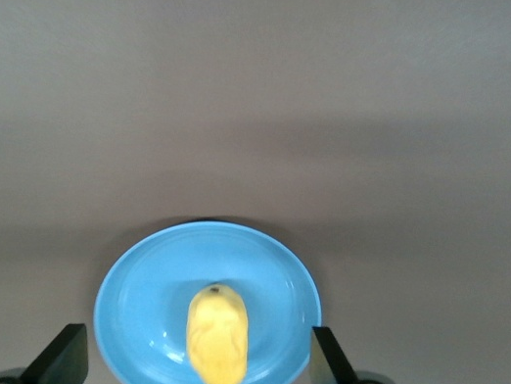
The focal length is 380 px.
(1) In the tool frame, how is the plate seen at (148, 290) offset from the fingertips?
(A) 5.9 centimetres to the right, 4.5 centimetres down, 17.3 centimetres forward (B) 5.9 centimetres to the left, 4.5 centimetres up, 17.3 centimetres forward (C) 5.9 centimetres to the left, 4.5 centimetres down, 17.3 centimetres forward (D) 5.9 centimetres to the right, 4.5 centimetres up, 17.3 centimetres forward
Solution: C
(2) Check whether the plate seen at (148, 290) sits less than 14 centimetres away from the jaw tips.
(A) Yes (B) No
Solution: B
